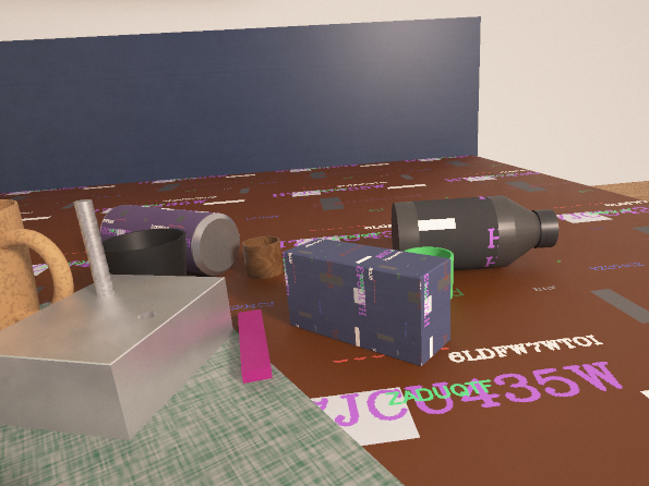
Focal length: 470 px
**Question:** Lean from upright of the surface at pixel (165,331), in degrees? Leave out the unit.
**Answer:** 1

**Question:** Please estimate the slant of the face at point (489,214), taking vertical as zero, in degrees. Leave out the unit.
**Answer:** 45

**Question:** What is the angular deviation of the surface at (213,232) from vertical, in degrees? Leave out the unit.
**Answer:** 0

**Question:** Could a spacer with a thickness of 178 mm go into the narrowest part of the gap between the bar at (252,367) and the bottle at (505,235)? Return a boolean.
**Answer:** False

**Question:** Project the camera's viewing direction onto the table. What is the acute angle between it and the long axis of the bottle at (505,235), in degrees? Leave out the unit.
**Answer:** 87

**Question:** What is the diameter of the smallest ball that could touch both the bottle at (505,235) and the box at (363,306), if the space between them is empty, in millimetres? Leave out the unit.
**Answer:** 60

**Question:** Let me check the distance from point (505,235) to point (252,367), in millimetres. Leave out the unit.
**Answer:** 208

